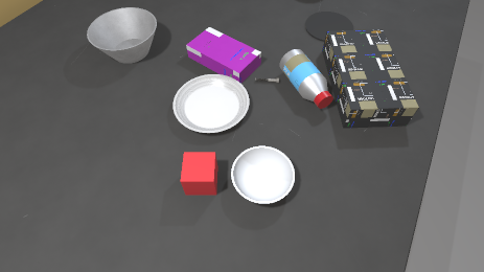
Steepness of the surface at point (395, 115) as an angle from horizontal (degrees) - 90°
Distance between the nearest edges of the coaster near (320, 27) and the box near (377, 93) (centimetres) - 2.6 centimetres
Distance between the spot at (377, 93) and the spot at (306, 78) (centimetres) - 11.7 centimetres
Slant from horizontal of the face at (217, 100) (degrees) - 0°
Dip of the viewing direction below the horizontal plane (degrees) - 56°
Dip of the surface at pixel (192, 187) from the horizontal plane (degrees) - 90°
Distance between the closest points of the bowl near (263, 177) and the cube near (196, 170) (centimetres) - 2.3 centimetres
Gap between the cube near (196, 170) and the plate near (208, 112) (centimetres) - 5.4 centimetres
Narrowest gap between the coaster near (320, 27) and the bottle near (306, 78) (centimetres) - 9.2 centimetres
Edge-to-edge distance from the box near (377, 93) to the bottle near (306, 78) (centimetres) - 1.4 centimetres
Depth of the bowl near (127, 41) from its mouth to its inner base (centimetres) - 5.7 centimetres
